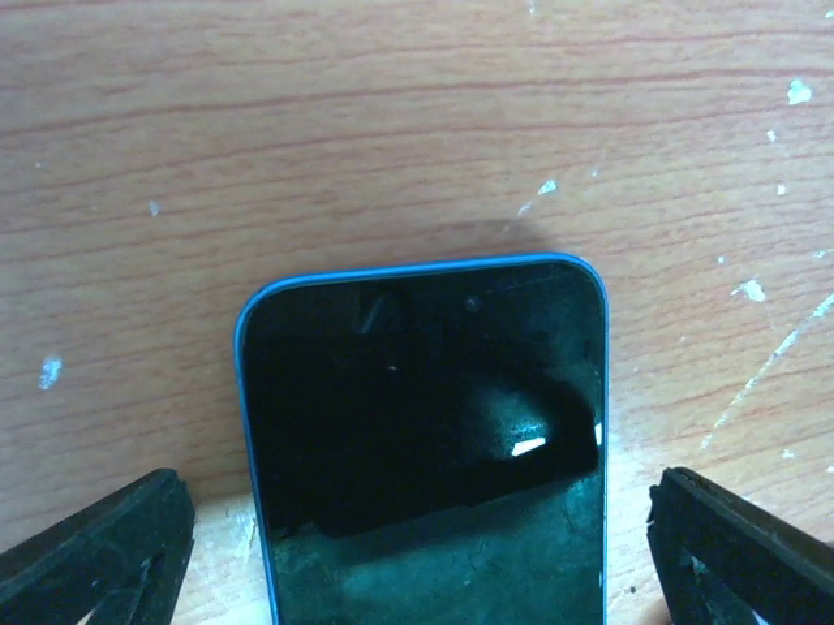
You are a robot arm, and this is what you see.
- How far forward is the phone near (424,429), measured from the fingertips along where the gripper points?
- Approx. 0.006 m.
